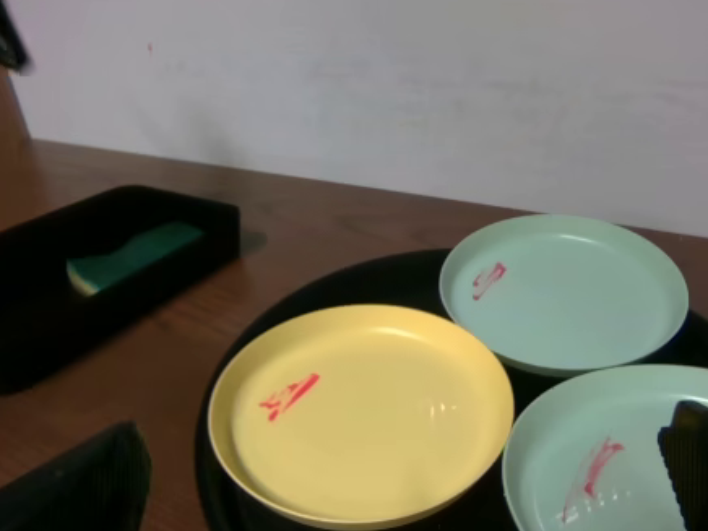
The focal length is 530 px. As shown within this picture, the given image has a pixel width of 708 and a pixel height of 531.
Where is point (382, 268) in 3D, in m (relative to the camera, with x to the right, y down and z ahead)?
(0.026, 0.003, 0.466)

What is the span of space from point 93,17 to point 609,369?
2.650 ft

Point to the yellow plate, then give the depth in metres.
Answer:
(362,411), 0.337 metres

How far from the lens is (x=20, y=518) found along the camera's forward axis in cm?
7.1

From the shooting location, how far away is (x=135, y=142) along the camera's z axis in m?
0.854

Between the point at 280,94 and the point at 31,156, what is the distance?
48.1 centimetres

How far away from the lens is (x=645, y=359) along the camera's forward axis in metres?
0.339

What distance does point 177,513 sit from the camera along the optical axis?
29.0 cm

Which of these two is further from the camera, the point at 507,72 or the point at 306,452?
the point at 507,72

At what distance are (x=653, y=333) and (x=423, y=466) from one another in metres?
0.190

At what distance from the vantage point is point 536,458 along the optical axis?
28.8cm

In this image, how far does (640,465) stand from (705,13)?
0.403m

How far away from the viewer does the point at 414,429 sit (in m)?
0.321

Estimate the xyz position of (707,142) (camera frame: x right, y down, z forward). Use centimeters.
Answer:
(34.3, -12.0, 48.4)

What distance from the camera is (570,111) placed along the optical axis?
1.737 ft

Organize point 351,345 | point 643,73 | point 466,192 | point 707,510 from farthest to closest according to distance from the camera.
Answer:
point 466,192
point 643,73
point 351,345
point 707,510

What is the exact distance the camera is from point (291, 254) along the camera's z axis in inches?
21.42

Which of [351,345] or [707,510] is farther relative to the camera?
[351,345]
